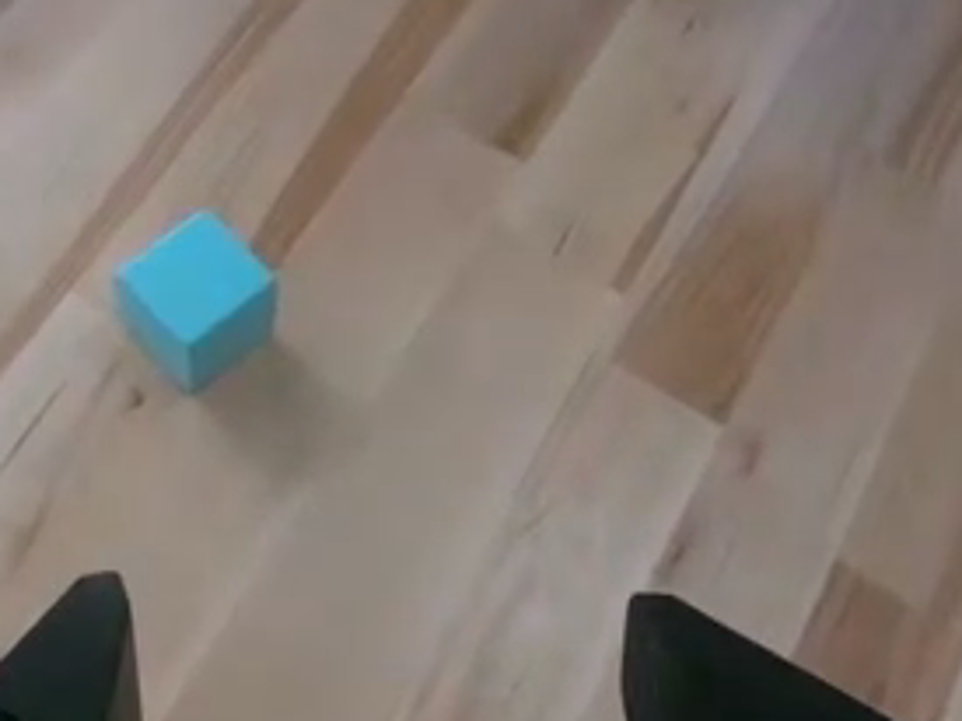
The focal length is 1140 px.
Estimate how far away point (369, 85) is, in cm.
34.5
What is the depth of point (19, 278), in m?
0.308
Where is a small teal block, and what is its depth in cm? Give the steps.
Position in the image: (194, 288)
Endpoints: (142, 341), (257, 257)
Size in pixels = √((257 - 142)² + (341 - 257)²) = 142 px
Physical size ≈ 3.7 cm
Depth = focal length × physical size / size in pixels = 1140 × 3.7 / 142 = 29.7 cm
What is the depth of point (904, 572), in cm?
31.6
